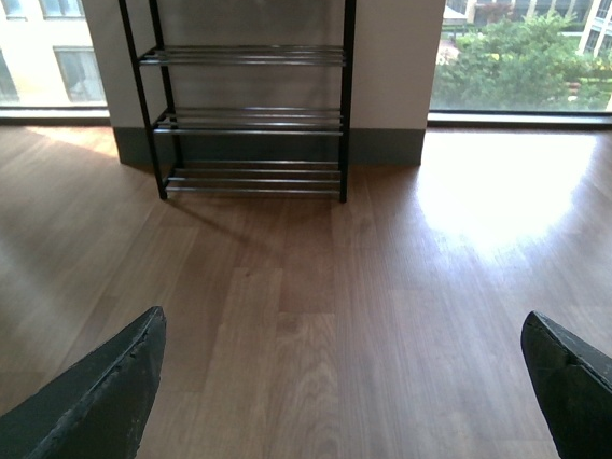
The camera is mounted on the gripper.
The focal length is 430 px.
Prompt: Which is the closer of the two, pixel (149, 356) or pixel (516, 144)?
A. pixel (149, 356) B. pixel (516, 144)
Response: A

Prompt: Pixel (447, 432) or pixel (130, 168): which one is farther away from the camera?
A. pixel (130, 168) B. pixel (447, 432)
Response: A

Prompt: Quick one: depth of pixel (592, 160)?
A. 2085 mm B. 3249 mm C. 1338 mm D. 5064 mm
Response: C

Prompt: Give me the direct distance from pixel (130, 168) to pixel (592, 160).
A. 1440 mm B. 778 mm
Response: A

